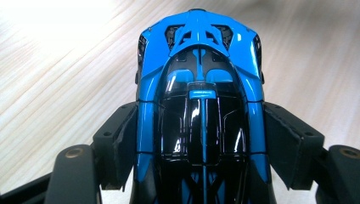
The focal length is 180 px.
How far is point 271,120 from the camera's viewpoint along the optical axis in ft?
0.251

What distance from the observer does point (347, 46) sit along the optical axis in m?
0.211

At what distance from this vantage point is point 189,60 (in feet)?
0.294

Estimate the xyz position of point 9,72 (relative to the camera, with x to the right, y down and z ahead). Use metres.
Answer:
(-0.161, -0.029, 0.173)

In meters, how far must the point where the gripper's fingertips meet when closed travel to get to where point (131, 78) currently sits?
0.091

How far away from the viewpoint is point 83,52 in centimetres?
18.6

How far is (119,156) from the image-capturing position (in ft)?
0.210

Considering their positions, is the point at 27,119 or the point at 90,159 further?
the point at 27,119

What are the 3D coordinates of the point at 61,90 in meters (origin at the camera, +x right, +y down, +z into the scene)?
(-0.110, -0.011, 0.170)

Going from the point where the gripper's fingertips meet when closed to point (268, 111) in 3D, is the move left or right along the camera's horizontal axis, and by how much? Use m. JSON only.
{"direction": "right", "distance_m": 0.029}

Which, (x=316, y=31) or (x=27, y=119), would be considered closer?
(x=27, y=119)

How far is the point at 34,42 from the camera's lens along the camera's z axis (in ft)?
0.611

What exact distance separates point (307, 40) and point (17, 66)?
30.6 cm

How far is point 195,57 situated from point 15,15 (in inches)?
8.83

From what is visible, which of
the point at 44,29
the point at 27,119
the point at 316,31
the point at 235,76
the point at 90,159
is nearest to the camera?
the point at 90,159

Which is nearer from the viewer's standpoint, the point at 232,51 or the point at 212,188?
the point at 212,188

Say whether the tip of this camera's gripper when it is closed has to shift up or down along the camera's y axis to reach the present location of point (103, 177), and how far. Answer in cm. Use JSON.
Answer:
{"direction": "down", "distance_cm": 1.8}

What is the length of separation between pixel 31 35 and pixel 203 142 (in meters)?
0.219

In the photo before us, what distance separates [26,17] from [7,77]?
73mm

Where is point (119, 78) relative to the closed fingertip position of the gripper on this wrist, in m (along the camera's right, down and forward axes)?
(-0.068, -0.030, 0.064)

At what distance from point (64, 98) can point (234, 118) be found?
15.8cm

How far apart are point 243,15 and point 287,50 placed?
0.065 metres

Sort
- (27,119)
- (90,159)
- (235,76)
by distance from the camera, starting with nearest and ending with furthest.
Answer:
(90,159) < (235,76) < (27,119)

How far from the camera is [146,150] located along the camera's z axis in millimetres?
76

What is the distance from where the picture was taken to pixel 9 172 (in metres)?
0.143

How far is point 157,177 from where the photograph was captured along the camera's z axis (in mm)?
72

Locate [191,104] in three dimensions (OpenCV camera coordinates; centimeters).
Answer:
(0.5, 0.1, 7.4)
